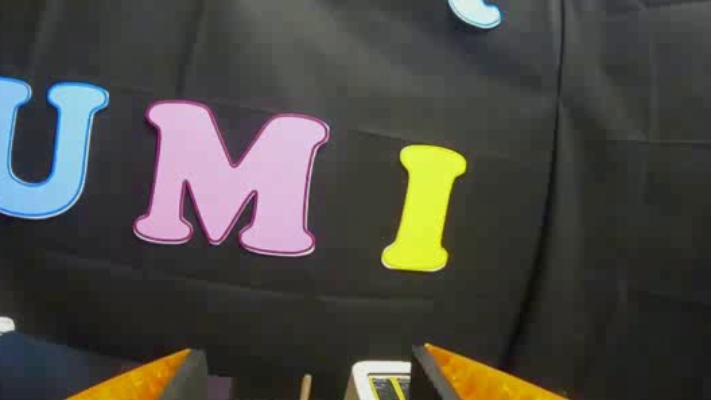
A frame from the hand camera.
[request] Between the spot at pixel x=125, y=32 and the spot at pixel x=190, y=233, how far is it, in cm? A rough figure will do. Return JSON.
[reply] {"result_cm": 47}
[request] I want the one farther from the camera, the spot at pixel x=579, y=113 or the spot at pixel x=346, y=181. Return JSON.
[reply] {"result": "spot at pixel x=579, y=113"}
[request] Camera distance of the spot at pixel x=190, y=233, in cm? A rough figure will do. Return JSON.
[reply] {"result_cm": 78}
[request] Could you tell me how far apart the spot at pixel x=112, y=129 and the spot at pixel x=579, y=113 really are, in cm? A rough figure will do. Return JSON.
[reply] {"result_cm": 111}
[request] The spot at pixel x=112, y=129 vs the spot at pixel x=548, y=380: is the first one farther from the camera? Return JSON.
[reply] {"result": false}
